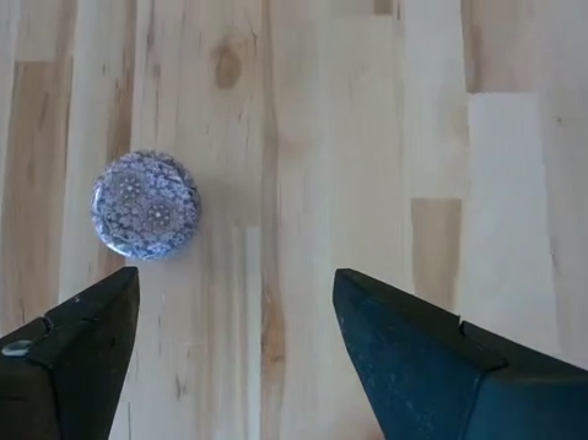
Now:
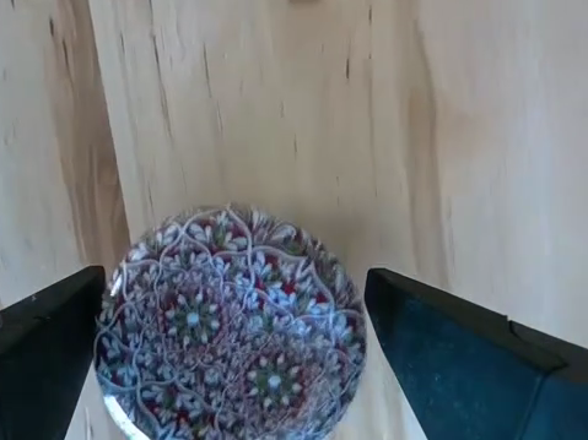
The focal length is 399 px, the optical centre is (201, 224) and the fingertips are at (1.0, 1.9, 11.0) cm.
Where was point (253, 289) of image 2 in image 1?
[153, 177]
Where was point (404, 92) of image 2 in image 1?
[264, 130]
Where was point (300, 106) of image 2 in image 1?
[216, 128]
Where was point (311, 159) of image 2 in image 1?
[217, 151]
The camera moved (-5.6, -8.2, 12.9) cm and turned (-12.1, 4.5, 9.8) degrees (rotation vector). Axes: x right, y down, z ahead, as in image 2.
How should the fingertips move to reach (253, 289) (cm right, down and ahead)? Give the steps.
Same point in image 1: (153, 177)
Lens distortion: small
Corrected for the turn = (153, 177) rotated by (12.1, -4.5, -9.8) degrees = (103, 100)
Shift in y = 100 - 289 = -189 px
Pixels from centre = 100 - 224 = -124 px
Depth = (focal length * move down - pixels from centre * move ahead) / shift = (399 * (-8.2) - (-124) * 12.9) / (-189) = (-3271.8 - (-1599.6)) / (-189) = -1672.2 / (-189) = 8.8 cm
Right of the camera = (x - centre x) * depth / focal length = (253 - 201) * 8.8 / 399 = 1.1 cm
Down from the camera = (y - centre y) * depth / focal length = (289 - 224) * 8.8 / 399 = 1.4 cm
From the fingertips = (right, down, depth) - fingertips = (1.1, 1.4, 8.8) - (1.0, 1.9, 11.0) = (0.1, -0.5, -2.2) cm
Between the fingers? maybe
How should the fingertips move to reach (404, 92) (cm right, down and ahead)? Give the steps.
Same point in image 1: (264, 130)
Lens distortion: small
Corrected for the turn = (264, 130) rotated by (12.1, -4.5, -9.8) degrees = (210, 29)
Shift in x = 210 - 404 = -194 px
Pixels from centre = 210 - 201 = 9 px
Depth = (focal length * move right - pixels from centre * move ahead) / shift = (399 * (-5.6) - 9 * 12.9) / (-194) = (-2234.4 - 116.1) / (-194) = -2350.5 / (-194) = 12.1 cm
Right of the camera = (x - centre x) * depth / focal length = (404 - 201) * 12.1 / 399 = 6.2 cm
Down from the camera = (y - centre y) * depth / focal length = (92 - 224) * 12.1 / 399 = -4.0 cm
From the fingertips = (right, down, depth) - fingertips = (6.2, -4.0, 12.1) - (1.0, 1.9, 11.0) = (5.2, -5.9, 1.1) cm
Between the fingers? no
